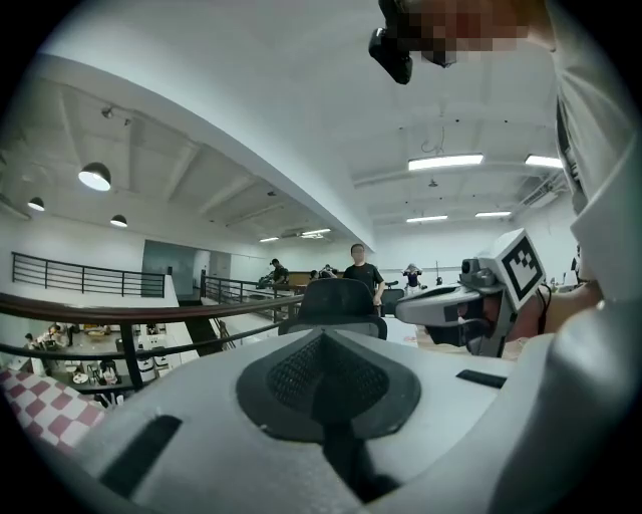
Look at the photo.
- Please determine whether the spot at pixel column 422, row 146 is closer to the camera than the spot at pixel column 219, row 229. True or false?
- true
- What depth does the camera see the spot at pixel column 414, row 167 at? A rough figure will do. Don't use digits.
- two hundred six centimetres
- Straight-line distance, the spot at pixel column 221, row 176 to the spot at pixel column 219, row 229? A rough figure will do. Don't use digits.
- three hundred eighty-four centimetres
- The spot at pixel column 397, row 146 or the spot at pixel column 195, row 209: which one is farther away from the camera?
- the spot at pixel column 195, row 209
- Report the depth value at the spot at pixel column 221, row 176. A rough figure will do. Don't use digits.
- three hundred forty-six centimetres
